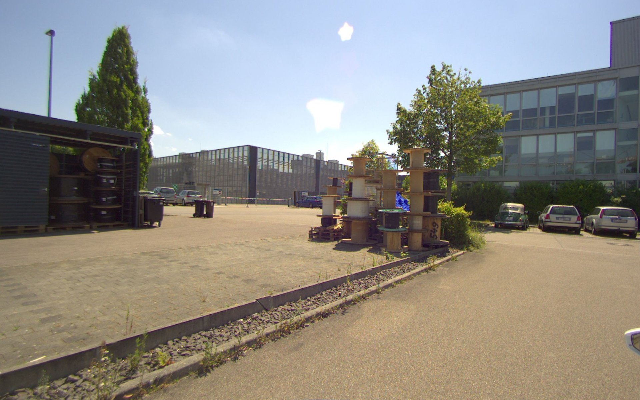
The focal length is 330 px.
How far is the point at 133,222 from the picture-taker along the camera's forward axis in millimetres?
12567

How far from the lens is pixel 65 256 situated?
6.41 meters

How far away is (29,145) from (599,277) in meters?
15.5

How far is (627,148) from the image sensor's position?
25.8 meters

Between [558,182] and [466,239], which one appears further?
[558,182]

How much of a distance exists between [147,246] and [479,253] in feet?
29.3

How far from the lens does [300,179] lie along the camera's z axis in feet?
204

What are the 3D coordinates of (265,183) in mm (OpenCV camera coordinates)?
(-9554, -3129, 55137)

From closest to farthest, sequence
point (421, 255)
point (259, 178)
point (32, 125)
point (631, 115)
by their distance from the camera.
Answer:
1. point (421, 255)
2. point (32, 125)
3. point (631, 115)
4. point (259, 178)

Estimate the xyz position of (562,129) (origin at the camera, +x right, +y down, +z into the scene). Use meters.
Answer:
(18.80, -5.50, 25.73)

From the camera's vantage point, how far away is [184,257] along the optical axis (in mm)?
6914

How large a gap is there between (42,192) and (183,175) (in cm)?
5561

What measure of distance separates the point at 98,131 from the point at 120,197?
8.64ft

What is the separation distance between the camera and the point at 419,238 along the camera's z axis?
10.1 m

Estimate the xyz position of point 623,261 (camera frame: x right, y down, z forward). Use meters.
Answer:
(8.01, 1.50, 8.73)

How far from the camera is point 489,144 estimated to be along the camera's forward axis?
22.0m

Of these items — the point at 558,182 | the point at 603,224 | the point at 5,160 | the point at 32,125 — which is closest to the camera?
the point at 5,160

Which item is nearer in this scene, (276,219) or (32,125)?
(32,125)

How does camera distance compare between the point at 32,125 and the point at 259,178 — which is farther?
the point at 259,178

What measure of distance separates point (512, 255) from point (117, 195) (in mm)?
14909

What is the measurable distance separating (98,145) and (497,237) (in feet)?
53.5

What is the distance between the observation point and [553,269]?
291 inches

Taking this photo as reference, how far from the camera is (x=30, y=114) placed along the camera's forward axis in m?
10.2
